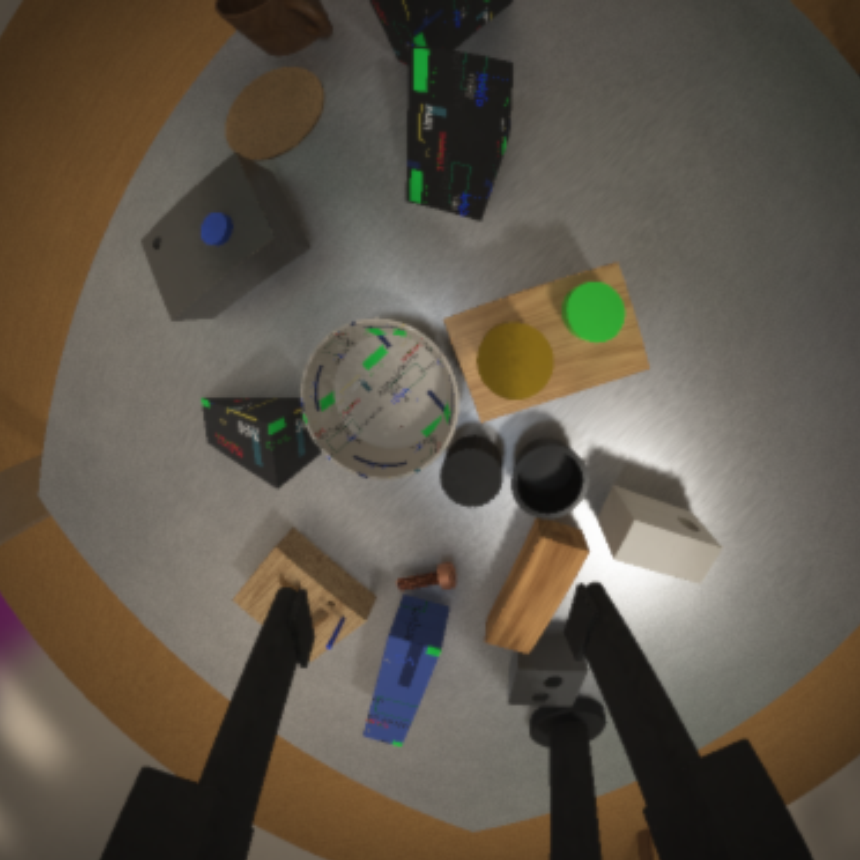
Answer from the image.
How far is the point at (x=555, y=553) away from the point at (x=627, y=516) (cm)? ~6 centimetres
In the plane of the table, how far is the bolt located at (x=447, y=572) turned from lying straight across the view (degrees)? ~20°
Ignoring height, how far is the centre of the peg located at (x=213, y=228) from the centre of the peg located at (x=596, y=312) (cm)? ~24 centimetres
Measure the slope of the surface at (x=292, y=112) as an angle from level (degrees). ~0°
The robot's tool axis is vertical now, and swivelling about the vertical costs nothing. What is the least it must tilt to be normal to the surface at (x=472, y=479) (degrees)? ~0°
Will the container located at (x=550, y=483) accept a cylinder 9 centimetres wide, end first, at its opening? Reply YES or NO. NO
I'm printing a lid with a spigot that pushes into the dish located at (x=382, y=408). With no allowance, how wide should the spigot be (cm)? ~10 centimetres
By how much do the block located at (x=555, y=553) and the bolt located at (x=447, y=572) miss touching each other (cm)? ~4 centimetres
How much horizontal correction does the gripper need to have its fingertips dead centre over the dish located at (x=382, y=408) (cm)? ~7 centimetres
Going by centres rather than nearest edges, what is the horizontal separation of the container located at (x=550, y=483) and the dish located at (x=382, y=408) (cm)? ~13 centimetres
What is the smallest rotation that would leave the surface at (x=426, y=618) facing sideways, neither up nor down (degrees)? ~0°
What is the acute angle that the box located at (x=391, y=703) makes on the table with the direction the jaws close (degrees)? ~79°
